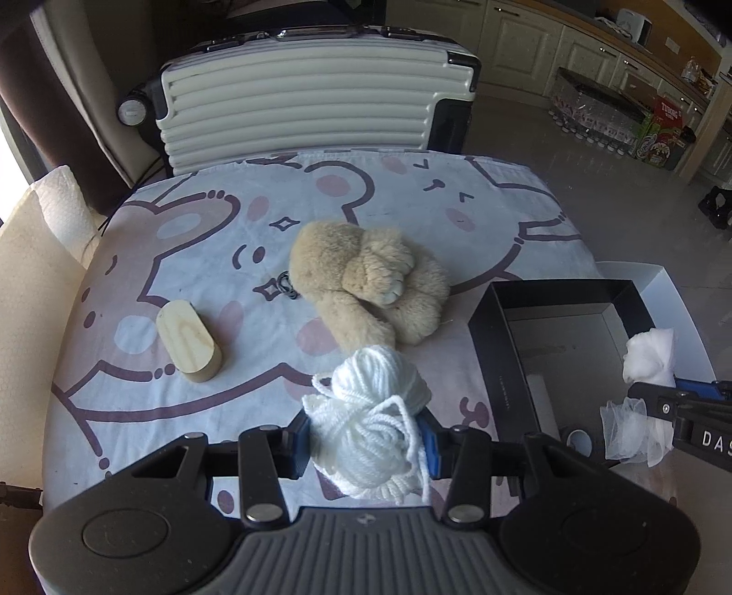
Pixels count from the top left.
camera depth of the white yarn ball at pixel (372, 411): 12.5 cm
measured depth of the white ribbed suitcase at pixel (302, 110): 40.7 cm
nearer the camera, the oval wooden block at pixel (188, 339) or the point at (589, 226): the oval wooden block at pixel (188, 339)
range the oval wooden block at pixel (188, 339) to the bear-print cloth at pixel (183, 237): 17.7 cm
viewer distance to the bear-print cloth at pixel (183, 237): 38.7 cm
range to the point at (491, 428): 28.4 cm
true distance the white ribbed suitcase at pixel (302, 110) to the tan plush toy at pixel (366, 284): 32.0 cm
the point at (393, 220) camera range: 40.7 cm
